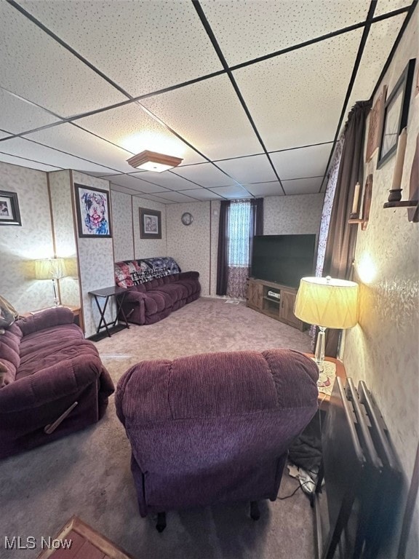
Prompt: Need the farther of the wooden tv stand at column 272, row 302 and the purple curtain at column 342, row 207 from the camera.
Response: The wooden tv stand, I'd say.

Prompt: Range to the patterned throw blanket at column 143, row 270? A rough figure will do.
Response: It's roughly 16 ft from the lens.

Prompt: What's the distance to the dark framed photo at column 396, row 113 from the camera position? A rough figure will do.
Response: Somewhere near 4 ft.

